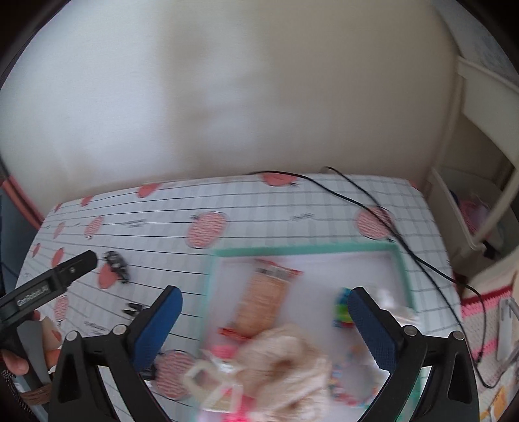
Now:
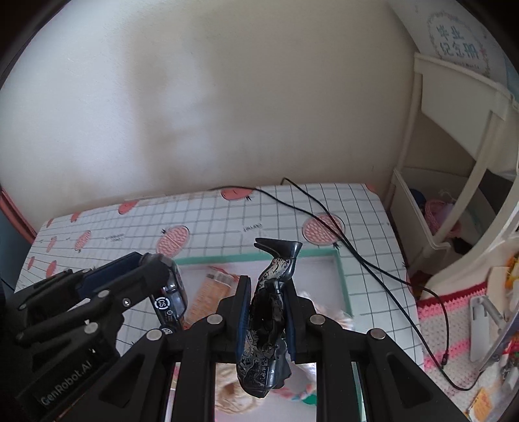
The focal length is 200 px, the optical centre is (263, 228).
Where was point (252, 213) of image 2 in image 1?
[298, 201]
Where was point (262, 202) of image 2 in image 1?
[308, 190]
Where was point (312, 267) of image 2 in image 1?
[370, 262]
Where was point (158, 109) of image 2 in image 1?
[192, 83]
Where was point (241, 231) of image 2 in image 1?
[288, 221]
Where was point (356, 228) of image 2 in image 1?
[404, 223]
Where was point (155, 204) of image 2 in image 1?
[183, 187]
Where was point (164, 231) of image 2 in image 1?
[195, 217]
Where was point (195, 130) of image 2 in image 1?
[233, 107]
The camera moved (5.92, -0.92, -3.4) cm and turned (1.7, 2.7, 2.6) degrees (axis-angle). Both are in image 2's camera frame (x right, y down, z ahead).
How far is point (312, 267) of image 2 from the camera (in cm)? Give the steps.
In image 1: (370, 262)
Lens distortion: too large to triangulate
Depth ≈ 26.0 cm
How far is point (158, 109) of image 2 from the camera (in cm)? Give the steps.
In image 1: (192, 83)
Lens distortion: too large to triangulate
Depth ≈ 31.5 cm
